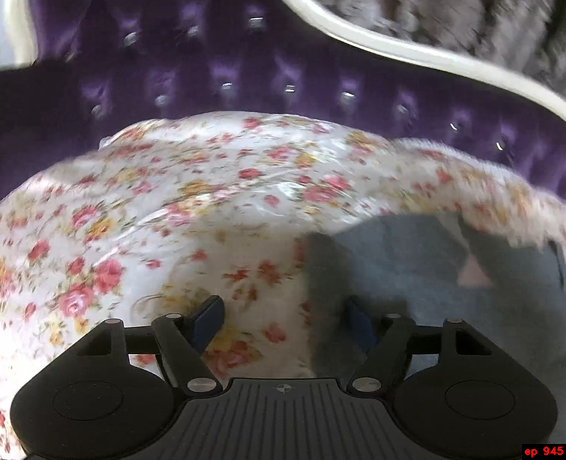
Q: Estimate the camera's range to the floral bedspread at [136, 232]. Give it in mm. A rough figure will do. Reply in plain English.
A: 186 millimetres from the camera.
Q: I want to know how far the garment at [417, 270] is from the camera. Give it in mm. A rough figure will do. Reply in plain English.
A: It's roughly 172 millimetres from the lens.
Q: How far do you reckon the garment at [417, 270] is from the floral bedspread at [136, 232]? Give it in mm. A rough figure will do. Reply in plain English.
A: Best guess: 201 millimetres.
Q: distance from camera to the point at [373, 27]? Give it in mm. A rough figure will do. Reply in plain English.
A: Roughly 353 millimetres from the viewpoint.
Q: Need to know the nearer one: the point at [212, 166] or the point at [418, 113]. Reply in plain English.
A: The closer one is the point at [212, 166].
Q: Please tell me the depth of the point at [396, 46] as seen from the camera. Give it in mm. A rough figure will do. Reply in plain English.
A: Somewhere near 349 millimetres.
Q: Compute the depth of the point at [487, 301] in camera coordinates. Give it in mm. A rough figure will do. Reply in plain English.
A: The point at [487, 301] sits about 156 millimetres away.
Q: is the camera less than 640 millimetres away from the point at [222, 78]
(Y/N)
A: Y.
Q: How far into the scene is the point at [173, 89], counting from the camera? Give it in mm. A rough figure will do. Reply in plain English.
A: It's 374 millimetres away.
